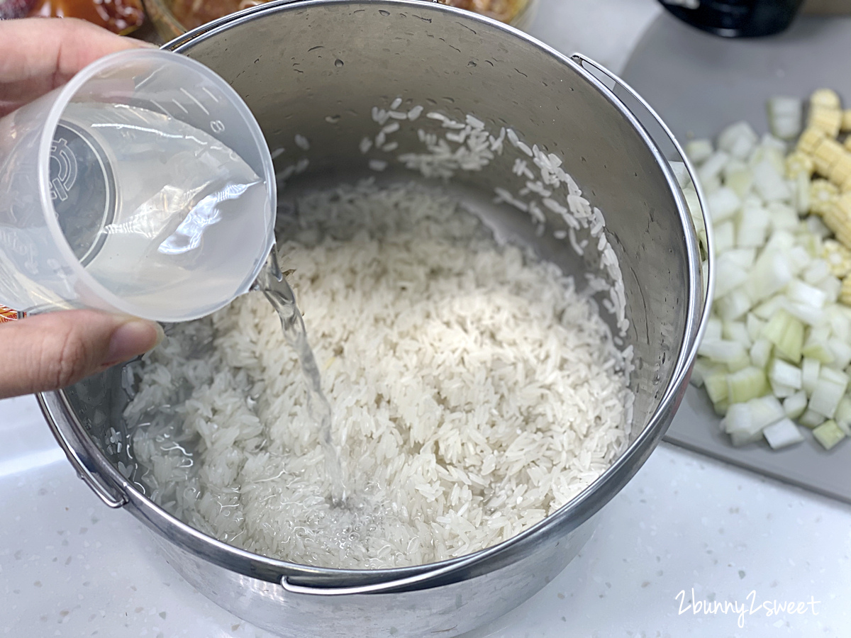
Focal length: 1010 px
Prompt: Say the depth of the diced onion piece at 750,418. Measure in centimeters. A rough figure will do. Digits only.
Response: 29

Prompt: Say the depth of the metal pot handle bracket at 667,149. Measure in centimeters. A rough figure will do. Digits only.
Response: 31

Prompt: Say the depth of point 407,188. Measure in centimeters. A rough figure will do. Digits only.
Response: 33

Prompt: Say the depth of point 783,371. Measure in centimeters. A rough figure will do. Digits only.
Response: 30

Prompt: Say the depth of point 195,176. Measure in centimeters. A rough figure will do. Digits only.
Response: 22

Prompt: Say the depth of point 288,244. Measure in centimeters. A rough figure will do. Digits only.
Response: 32

